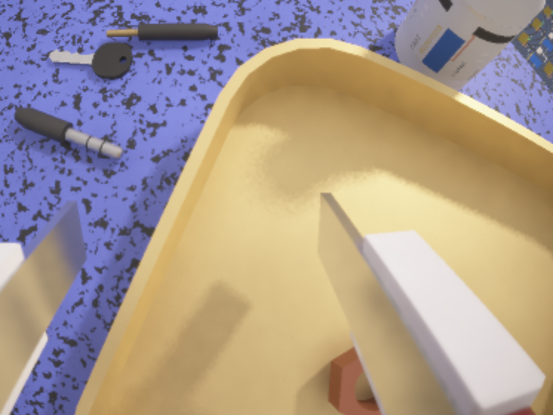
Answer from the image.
How far would I have to move to get from the tray at <272, 295> to the nut at <343, 390> in a straight line? Report lengths in centimetres.
5.0 cm
How far would I have to move to get from the spot at pixel <519, 162> to the key at <100, 60> in a straight line? Report lengths in centimetres.
22.2 cm
How far would I have to move to get from the plug at <64, 132> to the spot at pixel <226, 199> in a straight line? Report lengths in centimetres.
8.1 cm
How far would I have to move to get from the spot at pixel <194, 74> to the spot at pixel <270, 172> in a straight line? Report lengths in centimetres.
6.2 cm
How far would I have to move to get from the spot at pixel <249, 34> to the spot at pixel <550, 162> in a straight line? Report lengths in centimetres.
16.9 cm
What distance is the spot at pixel <194, 74> from the camera at? Report lengths in centimetres.
18.4 cm
